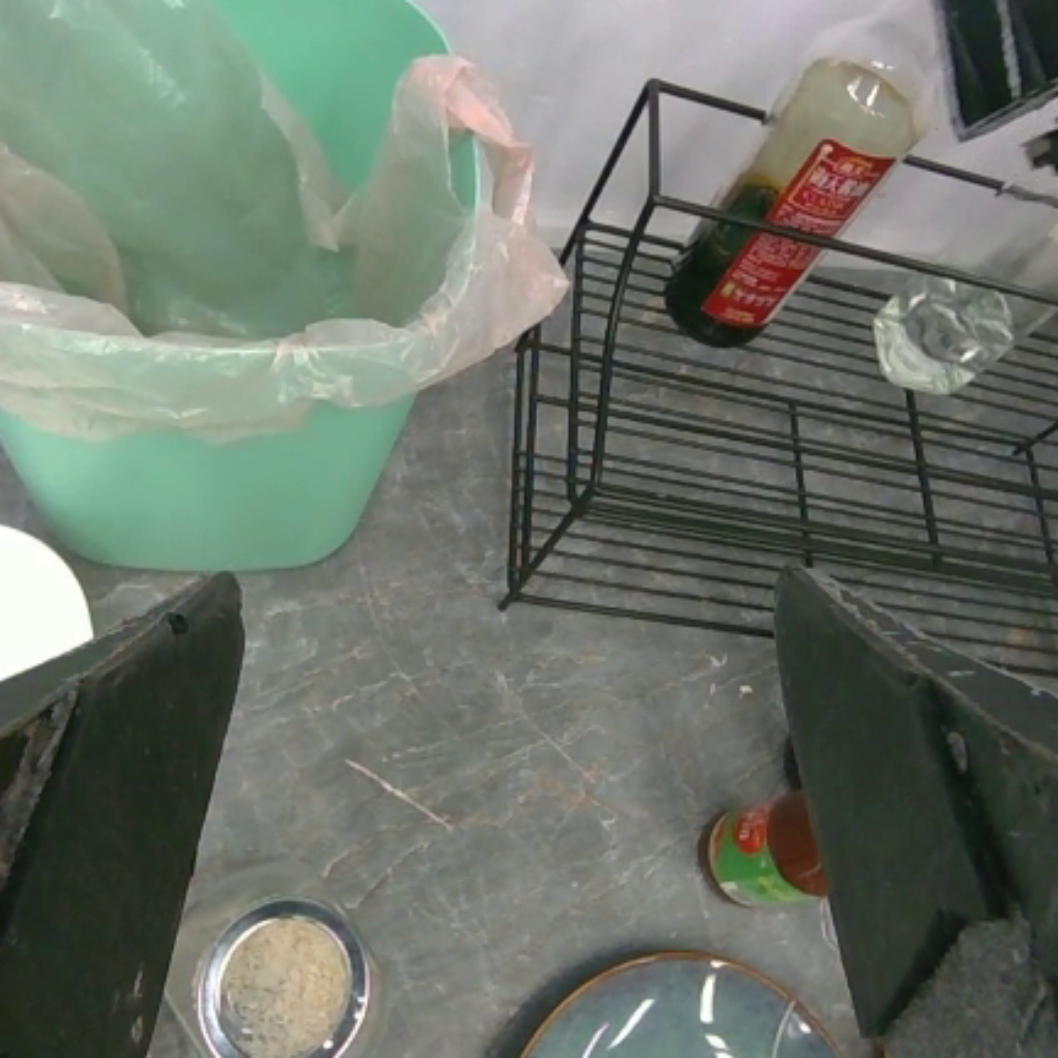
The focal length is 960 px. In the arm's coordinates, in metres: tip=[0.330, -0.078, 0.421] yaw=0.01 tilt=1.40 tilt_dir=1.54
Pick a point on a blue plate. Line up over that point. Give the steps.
Blue plate: at (669, 1002)
Spot straight below the gripper: (310, 897)
Offset right in the picture ≈ 0.192 m
Offset up in the picture ≈ -0.048 m
Picture right, in the arm's axes = (cos(yaw), sin(yaw)) = (cos(0.01), sin(0.01)) = (1.000, 0.010)
Picture up, in the arm's axes = (-sin(yaw), cos(yaw)) = (-0.010, 1.000)
Move = offset right · picture right + offset up · picture up = 0.192 · (1.000, 0.010) + (-0.048) · (-0.010, 1.000) = (0.192, -0.046) m
New position = tip + move = (0.330, -0.078) + (0.192, -0.046) = (0.522, -0.124) m
Length of the move = √(0.192² + (-0.046)²) = 0.197 m
Lined up before moving (within 0.02 m)? 0.197 ≥ 0.02, so no
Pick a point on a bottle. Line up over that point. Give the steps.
Bottle: at (851, 116)
Spot straight below the gripper: (310, 897)
Offset right in the picture ≈ 0.177 m
Offset up in the picture ≈ 0.279 m
Picture right, in the arm's axes = (cos(yaw), sin(yaw)) = (cos(0.01), sin(0.01)) = (1.000, 0.010)
Picture up, in the arm's axes = (-sin(yaw), cos(yaw)) = (-0.010, 1.000)
Move = offset right · picture right + offset up · picture up = 0.177 · (1.000, 0.010) + 0.279 · (-0.010, 1.000) = (0.174, 0.281) m
New position = tip + move = (0.330, -0.078) + (0.174, 0.281) = (0.504, 0.203) m
Length of the move = √(0.174² + 0.281²) = 0.331 m
Lined up before moving (within 0.02 m)? 0.331 ≥ 0.02, so no
